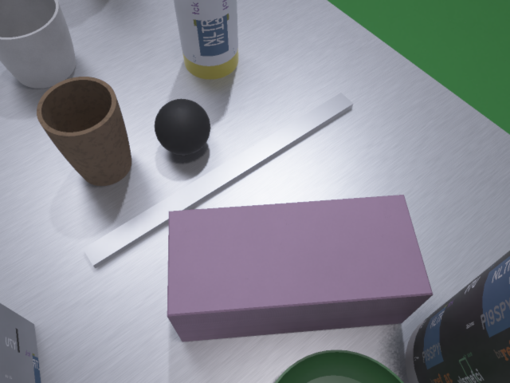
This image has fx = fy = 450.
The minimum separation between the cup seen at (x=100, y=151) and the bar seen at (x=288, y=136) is 34 millimetres.
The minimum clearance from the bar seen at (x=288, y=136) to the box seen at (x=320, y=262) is 23 millimetres.
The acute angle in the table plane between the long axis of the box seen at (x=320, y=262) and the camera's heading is 85 degrees.
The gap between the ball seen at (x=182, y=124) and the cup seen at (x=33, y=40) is 100 millimetres.
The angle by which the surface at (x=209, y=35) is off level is 90 degrees.
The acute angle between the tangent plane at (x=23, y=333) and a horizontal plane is 90 degrees.
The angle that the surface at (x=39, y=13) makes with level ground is 86 degrees.
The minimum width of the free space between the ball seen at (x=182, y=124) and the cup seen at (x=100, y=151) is 19 millimetres.
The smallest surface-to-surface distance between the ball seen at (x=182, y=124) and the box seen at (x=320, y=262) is 68 millimetres.
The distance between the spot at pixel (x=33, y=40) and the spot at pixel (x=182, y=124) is 130 millimetres.
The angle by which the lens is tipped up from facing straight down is 31 degrees.
